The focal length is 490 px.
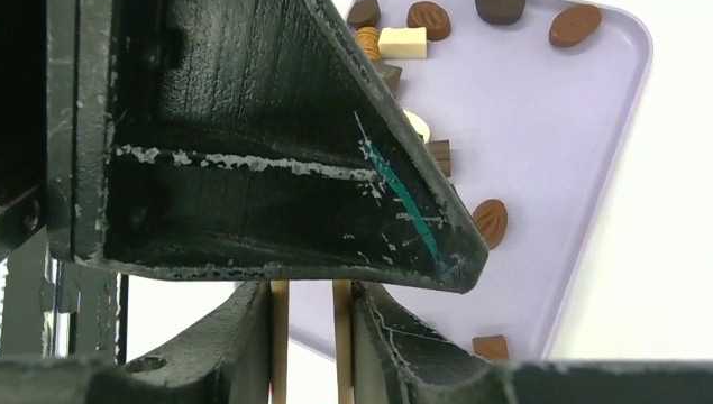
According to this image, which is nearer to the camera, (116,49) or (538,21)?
(116,49)

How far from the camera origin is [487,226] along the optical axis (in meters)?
0.335

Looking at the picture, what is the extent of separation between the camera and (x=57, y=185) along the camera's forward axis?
7.6cm

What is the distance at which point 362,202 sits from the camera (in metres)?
0.096

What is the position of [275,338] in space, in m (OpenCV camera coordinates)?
(-0.021, 0.035, 0.122)

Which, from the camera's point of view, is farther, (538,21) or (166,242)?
(538,21)

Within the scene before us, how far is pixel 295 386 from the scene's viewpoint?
1.129ft

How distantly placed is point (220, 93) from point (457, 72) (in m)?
0.322

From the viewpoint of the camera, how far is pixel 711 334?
1.036 ft

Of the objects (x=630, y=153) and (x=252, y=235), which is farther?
(x=630, y=153)

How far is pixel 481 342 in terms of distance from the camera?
32.3 centimetres

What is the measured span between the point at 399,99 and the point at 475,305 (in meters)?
0.164

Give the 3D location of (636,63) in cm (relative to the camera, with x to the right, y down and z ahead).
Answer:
(19.6, -9.7, 36.1)

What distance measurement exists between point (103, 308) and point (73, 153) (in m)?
0.362

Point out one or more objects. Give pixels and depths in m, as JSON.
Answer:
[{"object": "lavender tray", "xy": [539, 137], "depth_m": 0.358}]

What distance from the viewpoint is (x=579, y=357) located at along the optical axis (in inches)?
12.71

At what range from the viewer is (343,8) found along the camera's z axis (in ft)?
1.352

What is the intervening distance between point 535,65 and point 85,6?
35.6 cm
